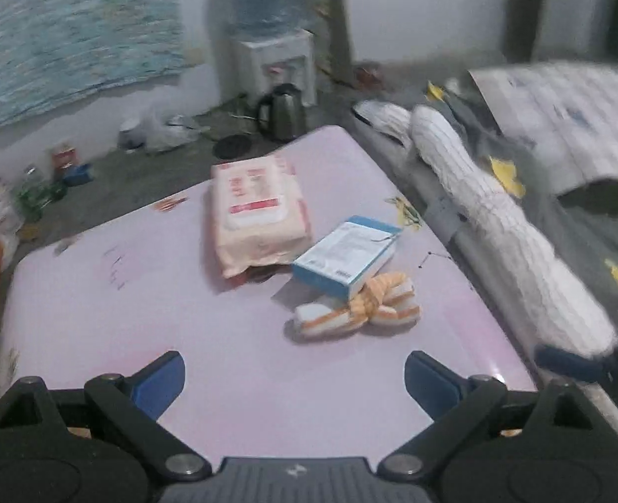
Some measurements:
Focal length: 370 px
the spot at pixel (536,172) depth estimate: 16 in.
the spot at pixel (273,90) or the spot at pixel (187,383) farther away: The spot at pixel (273,90).
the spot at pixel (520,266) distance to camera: 14 in.
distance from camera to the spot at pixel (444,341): 14 in.
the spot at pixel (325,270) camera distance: 14 in.
